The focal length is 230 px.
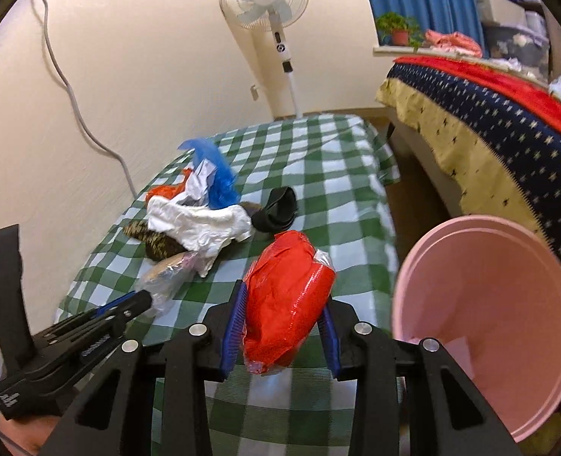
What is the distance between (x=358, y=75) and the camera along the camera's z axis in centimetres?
118.0

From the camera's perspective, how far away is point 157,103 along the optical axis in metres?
0.487

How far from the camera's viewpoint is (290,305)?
91mm

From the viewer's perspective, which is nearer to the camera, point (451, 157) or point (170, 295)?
point (170, 295)

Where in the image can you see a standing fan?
(275,20)

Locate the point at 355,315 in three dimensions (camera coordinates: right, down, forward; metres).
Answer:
(0.031, 0.036, 0.088)

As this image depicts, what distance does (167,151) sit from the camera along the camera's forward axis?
1.798 ft

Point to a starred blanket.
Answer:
(487, 107)

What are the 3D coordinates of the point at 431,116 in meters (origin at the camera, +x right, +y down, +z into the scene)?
(0.404, -0.300, 0.473)

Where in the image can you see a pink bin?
(487, 303)

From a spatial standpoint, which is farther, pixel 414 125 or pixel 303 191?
pixel 414 125

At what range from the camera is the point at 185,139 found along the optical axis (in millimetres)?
621

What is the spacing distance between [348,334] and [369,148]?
1.120 ft

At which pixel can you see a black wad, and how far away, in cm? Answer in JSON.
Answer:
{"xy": [278, 208], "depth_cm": 25.1}

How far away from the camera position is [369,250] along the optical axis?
19.5 centimetres

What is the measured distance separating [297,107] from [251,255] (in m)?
1.240

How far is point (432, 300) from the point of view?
0.896 feet

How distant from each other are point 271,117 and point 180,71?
37.12 inches

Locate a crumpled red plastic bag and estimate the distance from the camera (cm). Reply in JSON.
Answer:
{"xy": [287, 284], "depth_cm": 9.8}

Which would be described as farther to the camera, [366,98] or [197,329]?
[366,98]

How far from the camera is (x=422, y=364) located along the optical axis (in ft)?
0.186

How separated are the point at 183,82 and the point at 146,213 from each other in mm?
489
